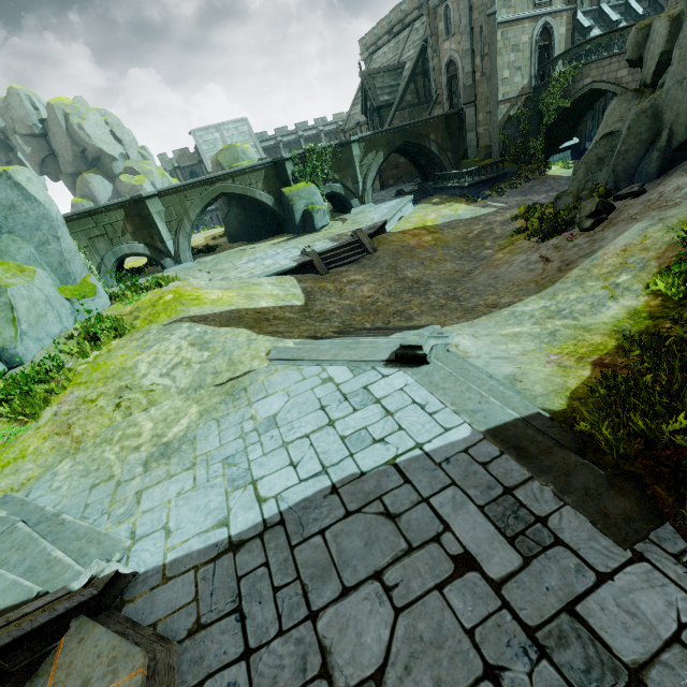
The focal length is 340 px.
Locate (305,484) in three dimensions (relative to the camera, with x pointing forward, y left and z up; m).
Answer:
(5.14, 0.57, -2.11)

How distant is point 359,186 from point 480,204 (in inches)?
352

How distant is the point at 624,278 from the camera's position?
27.5 ft

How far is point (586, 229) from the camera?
1127 cm

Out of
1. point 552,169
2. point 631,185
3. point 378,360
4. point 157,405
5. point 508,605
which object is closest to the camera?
point 508,605

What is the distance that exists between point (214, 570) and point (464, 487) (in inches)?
132

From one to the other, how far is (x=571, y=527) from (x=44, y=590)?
628cm

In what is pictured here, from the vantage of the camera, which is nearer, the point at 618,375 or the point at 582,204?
the point at 618,375

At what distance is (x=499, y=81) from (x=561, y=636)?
107 feet

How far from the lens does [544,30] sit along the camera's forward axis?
25.2 meters

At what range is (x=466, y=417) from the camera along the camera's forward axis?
5.51m

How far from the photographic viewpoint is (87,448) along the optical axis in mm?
7383

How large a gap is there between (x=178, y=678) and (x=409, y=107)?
4059cm

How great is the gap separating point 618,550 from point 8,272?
1584 cm

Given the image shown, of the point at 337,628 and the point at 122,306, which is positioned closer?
the point at 337,628

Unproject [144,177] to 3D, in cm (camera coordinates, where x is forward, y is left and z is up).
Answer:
(4562, 2645, 2203)

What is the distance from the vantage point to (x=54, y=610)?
3.86m

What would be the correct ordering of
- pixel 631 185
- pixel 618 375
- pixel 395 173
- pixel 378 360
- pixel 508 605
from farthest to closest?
pixel 395 173
pixel 631 185
pixel 378 360
pixel 618 375
pixel 508 605

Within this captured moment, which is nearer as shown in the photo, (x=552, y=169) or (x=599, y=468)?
(x=599, y=468)

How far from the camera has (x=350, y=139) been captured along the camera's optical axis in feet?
80.5

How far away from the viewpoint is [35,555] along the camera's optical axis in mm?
4930

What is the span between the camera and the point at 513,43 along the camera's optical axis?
2461cm

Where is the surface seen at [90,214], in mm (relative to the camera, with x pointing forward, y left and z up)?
(21000, 15455, 7908)
